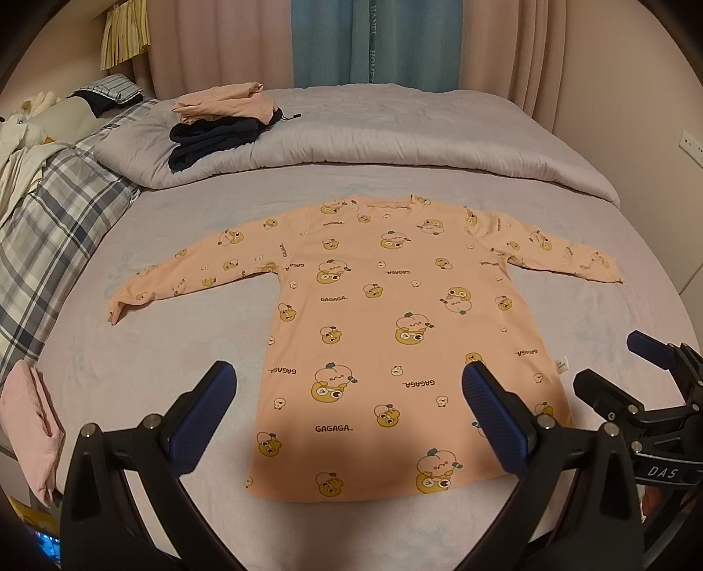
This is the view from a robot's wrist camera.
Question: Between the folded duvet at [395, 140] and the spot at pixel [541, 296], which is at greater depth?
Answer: folded duvet at [395, 140]

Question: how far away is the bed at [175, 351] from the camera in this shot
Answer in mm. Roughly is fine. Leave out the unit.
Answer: 294

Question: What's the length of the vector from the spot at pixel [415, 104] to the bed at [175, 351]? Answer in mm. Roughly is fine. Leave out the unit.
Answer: 1043

